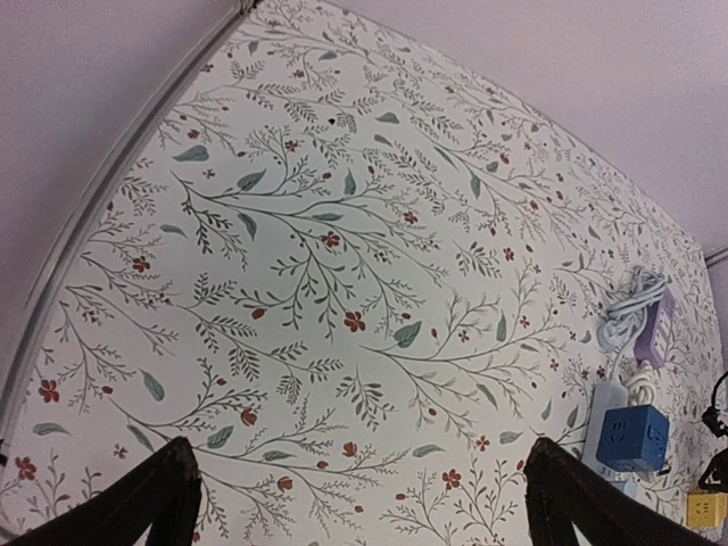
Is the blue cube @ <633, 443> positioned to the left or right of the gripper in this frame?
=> right
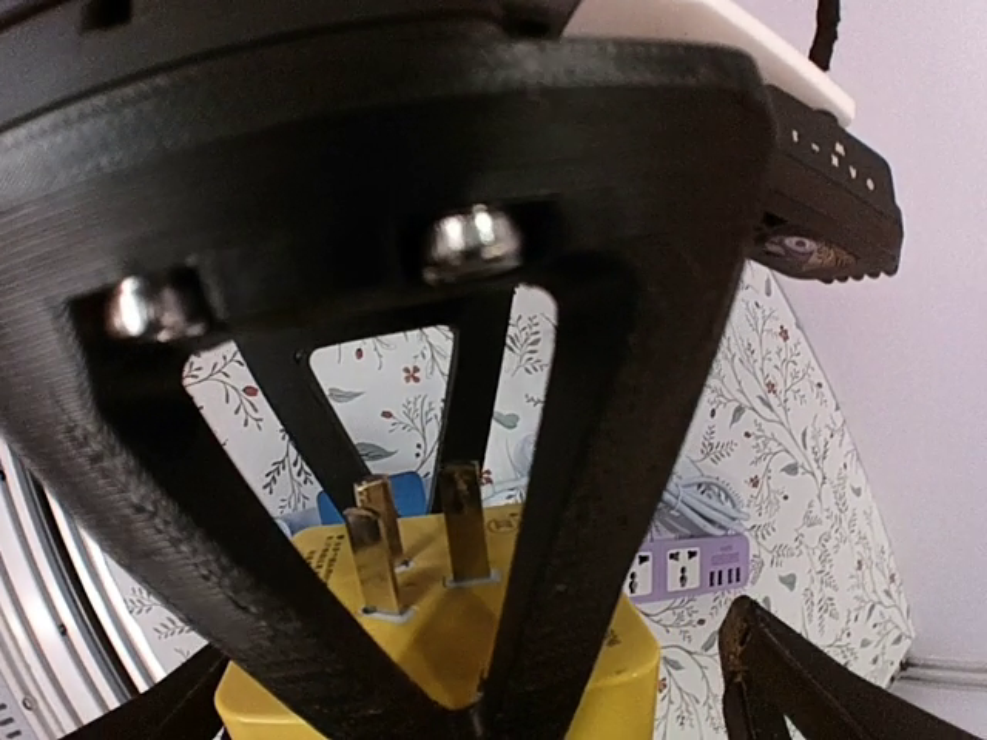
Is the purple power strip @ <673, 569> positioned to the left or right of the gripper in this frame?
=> right
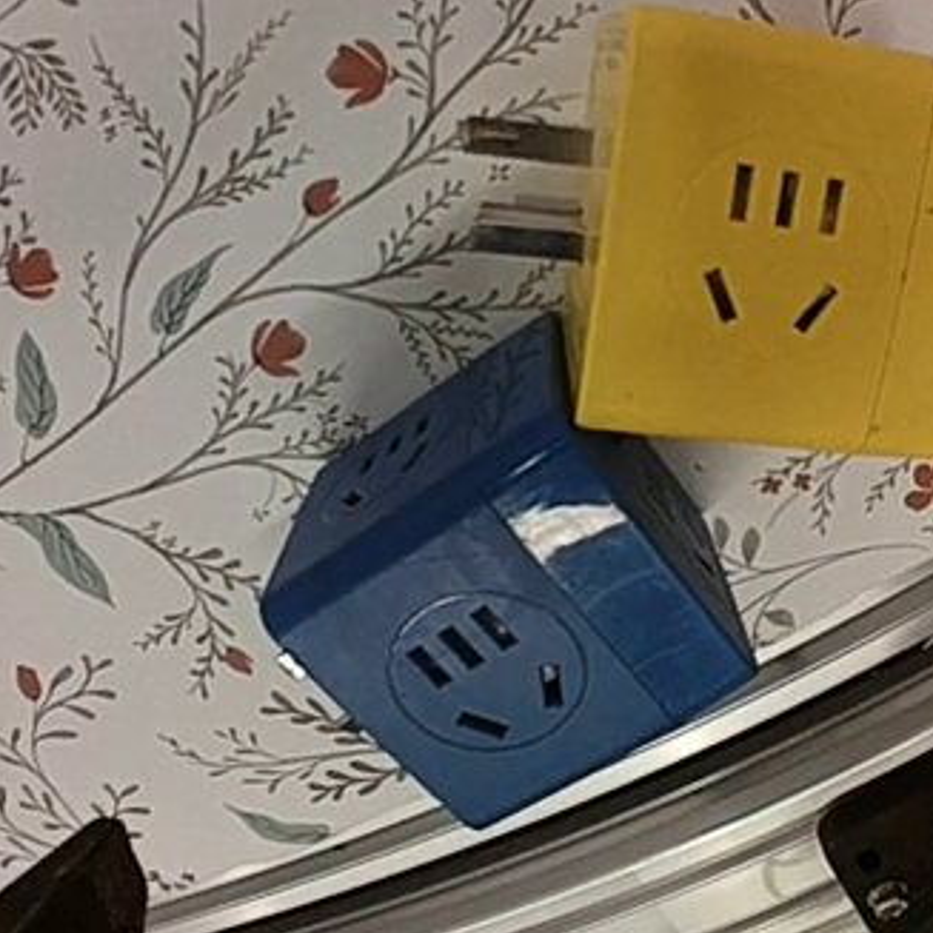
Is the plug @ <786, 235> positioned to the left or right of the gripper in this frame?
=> right
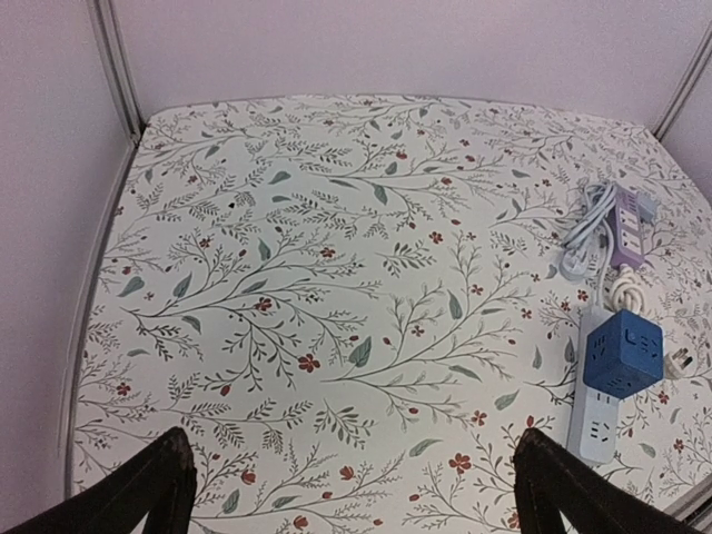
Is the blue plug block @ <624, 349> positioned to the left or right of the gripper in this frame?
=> right
